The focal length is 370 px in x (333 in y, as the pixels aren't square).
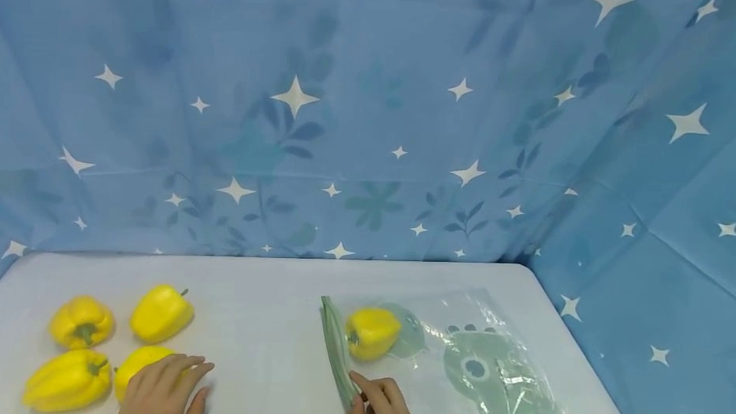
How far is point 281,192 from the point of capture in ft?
1.995

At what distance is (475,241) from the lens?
75.6 cm

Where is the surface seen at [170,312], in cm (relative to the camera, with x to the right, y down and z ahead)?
(-30.5, 18.2, 53.7)

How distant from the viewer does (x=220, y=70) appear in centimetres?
44.7

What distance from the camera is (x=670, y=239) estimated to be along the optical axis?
548 millimetres

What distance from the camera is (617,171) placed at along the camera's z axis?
64.8 centimetres

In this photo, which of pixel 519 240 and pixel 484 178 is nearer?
pixel 484 178

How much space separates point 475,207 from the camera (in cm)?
69.5

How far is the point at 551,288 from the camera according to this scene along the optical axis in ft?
2.441

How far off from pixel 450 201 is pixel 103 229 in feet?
2.016

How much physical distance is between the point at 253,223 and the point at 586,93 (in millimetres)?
561

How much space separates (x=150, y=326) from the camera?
20.44 inches

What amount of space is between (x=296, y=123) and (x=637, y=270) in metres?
0.549

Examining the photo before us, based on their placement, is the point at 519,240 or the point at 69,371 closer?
the point at 69,371

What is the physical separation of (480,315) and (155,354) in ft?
1.724

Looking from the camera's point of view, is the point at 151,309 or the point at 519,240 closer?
the point at 151,309

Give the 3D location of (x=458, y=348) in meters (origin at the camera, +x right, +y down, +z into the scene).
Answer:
(0.146, 0.257, 0.616)

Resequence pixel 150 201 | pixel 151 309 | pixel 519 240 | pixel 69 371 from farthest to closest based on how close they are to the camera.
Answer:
pixel 519 240
pixel 150 201
pixel 151 309
pixel 69 371

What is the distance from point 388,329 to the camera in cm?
58.9

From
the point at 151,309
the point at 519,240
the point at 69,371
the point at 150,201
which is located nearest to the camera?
the point at 69,371

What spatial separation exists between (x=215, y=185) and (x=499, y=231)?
1.744ft

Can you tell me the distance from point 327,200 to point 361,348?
264 millimetres

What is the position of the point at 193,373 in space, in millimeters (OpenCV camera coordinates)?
(-215, 230, 431)
